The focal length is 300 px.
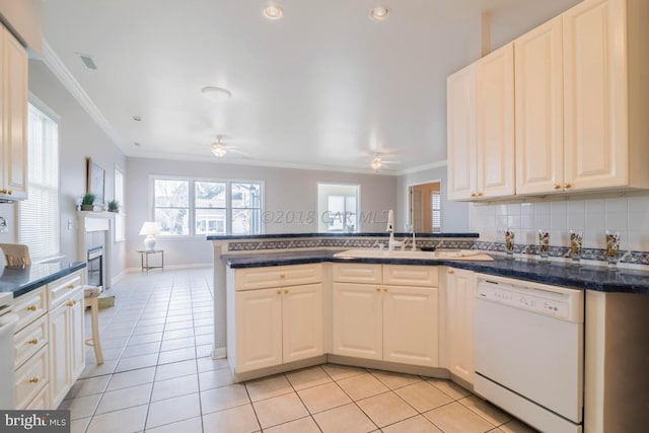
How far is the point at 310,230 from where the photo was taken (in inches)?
341

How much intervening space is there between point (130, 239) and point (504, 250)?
23.7ft

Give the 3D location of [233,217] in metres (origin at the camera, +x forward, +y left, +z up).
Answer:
(7.77, 2.36, -0.03)

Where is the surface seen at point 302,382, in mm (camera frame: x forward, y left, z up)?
(2178, 159, -1213)

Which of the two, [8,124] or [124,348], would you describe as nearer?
[8,124]

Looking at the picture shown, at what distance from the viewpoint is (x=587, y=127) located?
1.67m

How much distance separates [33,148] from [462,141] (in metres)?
3.88

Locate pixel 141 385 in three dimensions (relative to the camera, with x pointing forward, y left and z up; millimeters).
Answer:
(2146, 1316, -1217)

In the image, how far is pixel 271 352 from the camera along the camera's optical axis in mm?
2221

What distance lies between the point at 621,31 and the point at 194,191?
7493 millimetres

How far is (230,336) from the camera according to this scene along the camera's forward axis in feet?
7.66

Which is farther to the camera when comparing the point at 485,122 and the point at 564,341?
the point at 485,122

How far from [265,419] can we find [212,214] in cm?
641

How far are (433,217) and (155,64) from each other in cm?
864

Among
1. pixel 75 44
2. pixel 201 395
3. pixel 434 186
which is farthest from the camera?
pixel 434 186

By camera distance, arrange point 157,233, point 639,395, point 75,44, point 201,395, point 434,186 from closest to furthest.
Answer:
point 639,395
point 201,395
point 75,44
point 157,233
point 434,186

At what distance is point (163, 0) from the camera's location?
2031 mm

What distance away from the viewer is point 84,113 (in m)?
3.97

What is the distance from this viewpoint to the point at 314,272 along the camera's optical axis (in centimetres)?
237

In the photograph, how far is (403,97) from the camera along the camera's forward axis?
148 inches

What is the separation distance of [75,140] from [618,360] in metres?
5.29

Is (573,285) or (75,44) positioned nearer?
(573,285)

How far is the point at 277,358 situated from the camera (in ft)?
7.34
